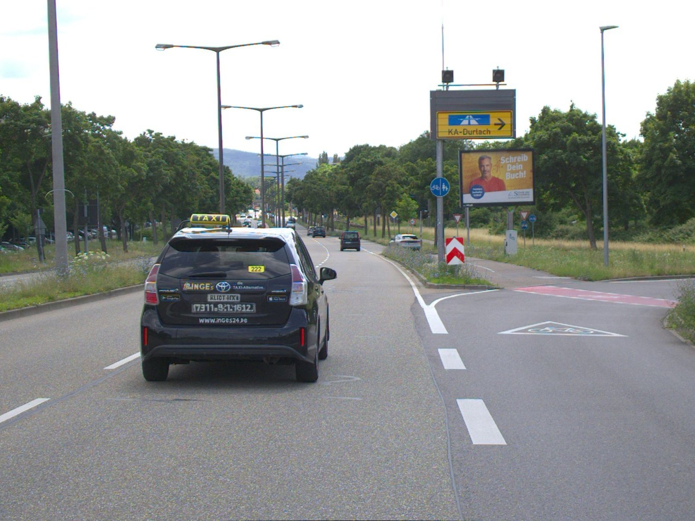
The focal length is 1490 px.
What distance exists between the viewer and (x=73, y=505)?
8.08 metres

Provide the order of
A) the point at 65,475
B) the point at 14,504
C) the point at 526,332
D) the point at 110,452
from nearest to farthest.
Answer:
the point at 14,504, the point at 65,475, the point at 110,452, the point at 526,332

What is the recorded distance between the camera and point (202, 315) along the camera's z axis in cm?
1354

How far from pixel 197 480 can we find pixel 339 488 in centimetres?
88

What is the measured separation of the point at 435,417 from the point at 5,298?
14941 millimetres

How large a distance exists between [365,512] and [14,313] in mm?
17955

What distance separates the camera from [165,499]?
826cm

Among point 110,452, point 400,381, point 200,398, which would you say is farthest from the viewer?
point 400,381

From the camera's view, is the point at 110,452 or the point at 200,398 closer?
the point at 110,452

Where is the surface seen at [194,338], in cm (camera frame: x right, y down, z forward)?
(-139, 71, 1350)

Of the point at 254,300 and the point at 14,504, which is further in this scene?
the point at 254,300

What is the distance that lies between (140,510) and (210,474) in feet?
4.14

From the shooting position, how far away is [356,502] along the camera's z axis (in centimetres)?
820

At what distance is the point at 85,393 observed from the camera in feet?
44.5

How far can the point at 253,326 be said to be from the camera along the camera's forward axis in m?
13.6

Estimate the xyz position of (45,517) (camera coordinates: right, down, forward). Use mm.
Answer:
(-1557, 1321, 7686)

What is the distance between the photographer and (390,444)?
10.5 meters

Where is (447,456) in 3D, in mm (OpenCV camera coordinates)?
(670, 1300, 9952)

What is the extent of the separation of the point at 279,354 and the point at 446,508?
17.6 ft

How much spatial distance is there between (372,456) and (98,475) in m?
1.84

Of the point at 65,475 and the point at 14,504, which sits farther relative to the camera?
the point at 65,475

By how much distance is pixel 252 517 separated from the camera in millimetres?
7790

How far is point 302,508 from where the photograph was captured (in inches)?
316
